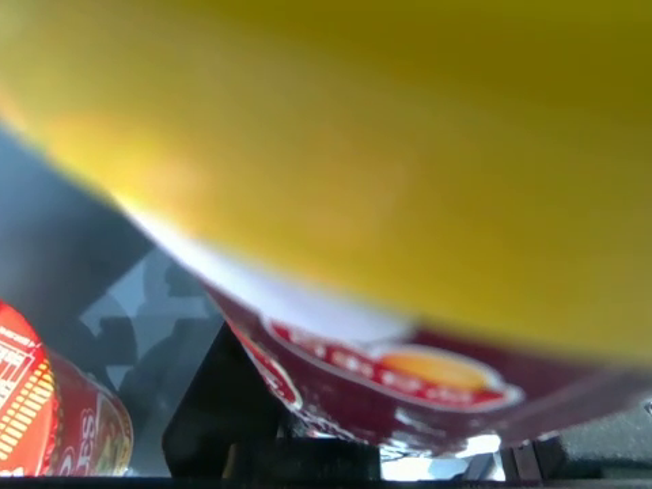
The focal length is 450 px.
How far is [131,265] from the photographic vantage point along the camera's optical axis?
250mm

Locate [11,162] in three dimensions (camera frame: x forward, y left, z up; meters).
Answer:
(0.280, 0.190, 0.050)

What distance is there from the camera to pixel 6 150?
28.3cm

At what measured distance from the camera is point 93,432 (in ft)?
0.527

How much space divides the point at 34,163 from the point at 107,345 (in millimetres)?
129

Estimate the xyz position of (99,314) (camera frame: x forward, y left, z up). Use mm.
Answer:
(239, 118, -37)

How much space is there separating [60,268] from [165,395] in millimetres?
95

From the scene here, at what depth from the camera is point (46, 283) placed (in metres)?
0.247

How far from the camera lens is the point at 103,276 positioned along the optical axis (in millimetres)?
248

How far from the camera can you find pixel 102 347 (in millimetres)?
232

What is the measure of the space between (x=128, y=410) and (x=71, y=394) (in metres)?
0.080

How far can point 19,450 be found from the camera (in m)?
0.123

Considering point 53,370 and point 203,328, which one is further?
point 203,328

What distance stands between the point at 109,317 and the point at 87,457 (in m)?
0.098

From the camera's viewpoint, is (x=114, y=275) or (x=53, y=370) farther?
(x=114, y=275)

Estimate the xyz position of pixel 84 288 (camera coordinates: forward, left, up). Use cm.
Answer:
(24.5, 12.9, -2.4)

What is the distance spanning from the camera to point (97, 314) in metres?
0.239

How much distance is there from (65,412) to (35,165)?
0.197 m

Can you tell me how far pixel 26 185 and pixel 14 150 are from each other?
1.15 inches

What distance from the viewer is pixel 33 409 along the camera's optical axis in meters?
0.128
